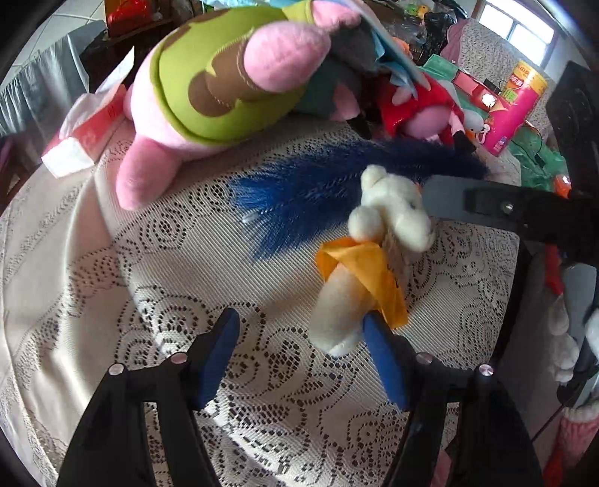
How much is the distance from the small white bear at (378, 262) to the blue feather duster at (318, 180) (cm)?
6.8cm

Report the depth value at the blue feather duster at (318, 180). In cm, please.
13.8cm

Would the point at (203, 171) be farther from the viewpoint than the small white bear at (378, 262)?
yes

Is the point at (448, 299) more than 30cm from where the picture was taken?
no

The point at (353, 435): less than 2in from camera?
no

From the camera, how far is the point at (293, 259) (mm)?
138mm

